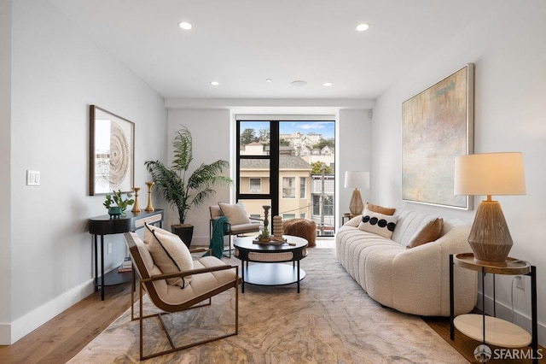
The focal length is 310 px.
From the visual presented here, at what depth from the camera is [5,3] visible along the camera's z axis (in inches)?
91.4

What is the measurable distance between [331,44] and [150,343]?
3.37 m

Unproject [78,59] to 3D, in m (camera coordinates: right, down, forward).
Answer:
(-1.97, -1.24, 3.19)

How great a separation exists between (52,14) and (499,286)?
4.59 meters

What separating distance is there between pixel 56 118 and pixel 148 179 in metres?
2.36

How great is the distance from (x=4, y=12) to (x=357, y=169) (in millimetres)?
5307

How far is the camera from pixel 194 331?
8.11 feet

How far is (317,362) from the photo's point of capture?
2.05 m

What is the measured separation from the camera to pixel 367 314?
2818mm

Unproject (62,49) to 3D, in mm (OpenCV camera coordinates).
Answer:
(-1960, -1229, 2932)

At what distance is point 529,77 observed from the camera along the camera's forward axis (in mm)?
2393

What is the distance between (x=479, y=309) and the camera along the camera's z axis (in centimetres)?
291

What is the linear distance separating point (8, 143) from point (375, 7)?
317 centimetres

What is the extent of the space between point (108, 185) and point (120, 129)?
783 mm

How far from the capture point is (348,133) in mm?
6094

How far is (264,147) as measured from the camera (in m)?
6.62

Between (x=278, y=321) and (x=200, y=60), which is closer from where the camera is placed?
(x=278, y=321)

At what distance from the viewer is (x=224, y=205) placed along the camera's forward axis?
5383 millimetres

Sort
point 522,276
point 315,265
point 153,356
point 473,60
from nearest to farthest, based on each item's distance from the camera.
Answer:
point 153,356 < point 522,276 < point 473,60 < point 315,265

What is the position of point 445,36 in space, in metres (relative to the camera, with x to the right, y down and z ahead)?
(1.84, -1.55, 3.35)

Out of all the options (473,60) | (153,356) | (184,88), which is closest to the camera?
(153,356)

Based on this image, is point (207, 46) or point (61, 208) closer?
point (61, 208)
